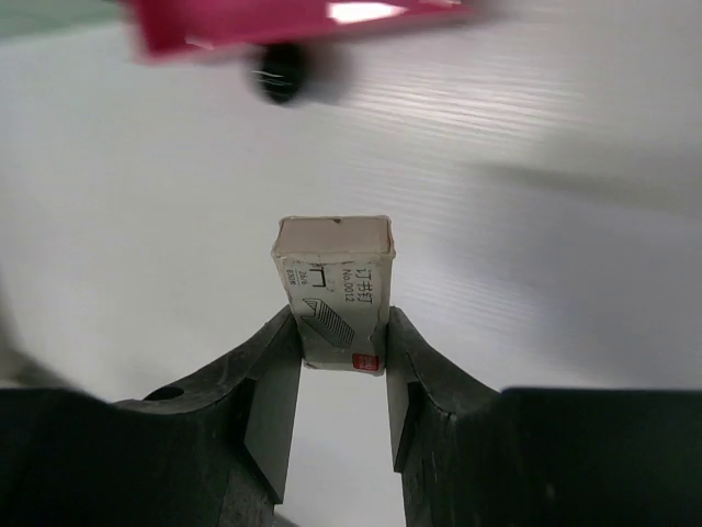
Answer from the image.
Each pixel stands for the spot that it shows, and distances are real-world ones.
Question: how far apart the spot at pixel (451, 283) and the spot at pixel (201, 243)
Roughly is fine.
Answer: 18 cm

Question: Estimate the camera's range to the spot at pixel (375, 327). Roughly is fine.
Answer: 13 cm

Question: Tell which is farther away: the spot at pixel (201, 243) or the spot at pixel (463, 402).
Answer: the spot at pixel (201, 243)

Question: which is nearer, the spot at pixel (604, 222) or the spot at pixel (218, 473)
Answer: the spot at pixel (218, 473)

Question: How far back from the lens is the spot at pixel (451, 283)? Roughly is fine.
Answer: 22 cm

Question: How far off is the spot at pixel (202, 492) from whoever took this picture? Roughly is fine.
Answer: 6 cm

